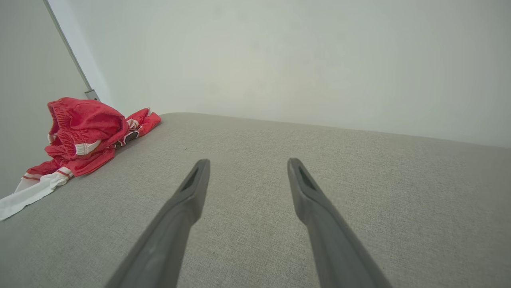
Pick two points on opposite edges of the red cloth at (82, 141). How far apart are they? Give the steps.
Physical size ≈ 13.7 cm
Edge pixels: (73, 173), (95, 100)
Size in the image = √((95 - 73)² + (173 - 100)²) = 76 px
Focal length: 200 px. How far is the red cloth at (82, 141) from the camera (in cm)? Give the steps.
Depth = focal length · physical size / size in the image = 200 · 13.7 / 76 = 36.1 cm
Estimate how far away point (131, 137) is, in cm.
42.0
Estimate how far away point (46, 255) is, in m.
0.230
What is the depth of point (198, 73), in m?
0.647
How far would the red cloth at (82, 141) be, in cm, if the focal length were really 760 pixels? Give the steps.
Depth = focal length · physical size / size in the image = 760 · 13.7 / 76 = 137.0 cm
